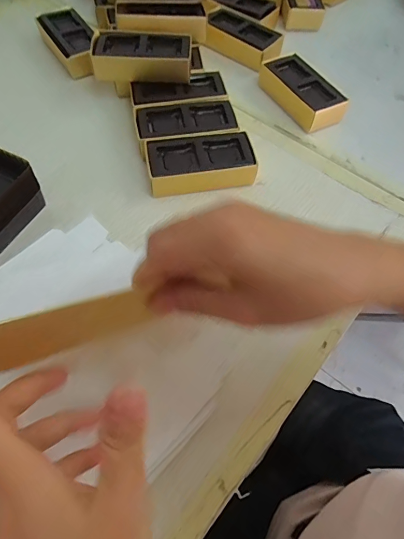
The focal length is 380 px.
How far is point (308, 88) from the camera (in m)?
0.476
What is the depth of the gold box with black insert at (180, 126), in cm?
44.8
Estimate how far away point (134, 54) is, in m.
0.449
